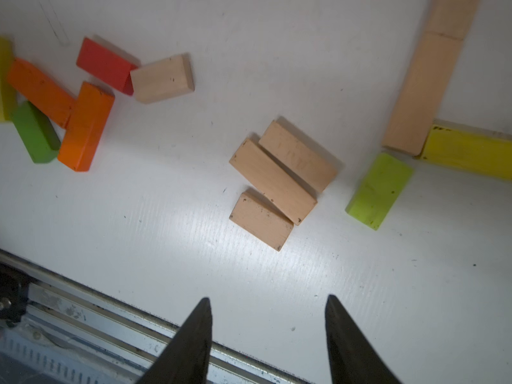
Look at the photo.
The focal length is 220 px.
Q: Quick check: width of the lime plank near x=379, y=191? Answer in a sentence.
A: I'd estimate 3.3 cm.
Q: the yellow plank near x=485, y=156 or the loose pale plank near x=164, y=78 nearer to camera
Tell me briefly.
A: Looks like the yellow plank.
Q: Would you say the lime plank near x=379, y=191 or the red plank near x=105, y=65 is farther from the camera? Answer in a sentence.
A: It would be the red plank.
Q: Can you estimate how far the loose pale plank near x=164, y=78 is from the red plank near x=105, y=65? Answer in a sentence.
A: They're about 6.5 cm apart.
